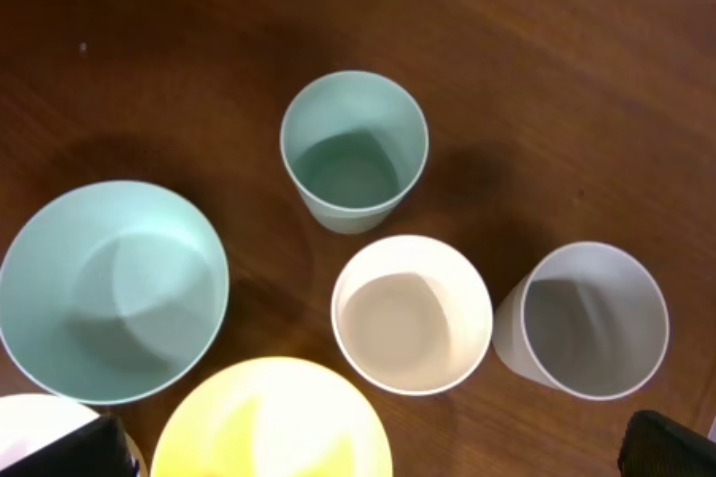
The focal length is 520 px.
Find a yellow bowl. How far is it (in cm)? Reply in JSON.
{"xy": [273, 455], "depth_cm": 30.3}
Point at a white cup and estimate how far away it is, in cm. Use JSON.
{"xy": [410, 298], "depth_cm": 33.0}
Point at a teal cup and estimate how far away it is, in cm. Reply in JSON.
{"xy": [115, 274], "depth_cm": 31.8}
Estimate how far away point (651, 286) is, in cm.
26.2
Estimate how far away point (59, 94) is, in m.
0.35
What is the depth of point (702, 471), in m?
0.07
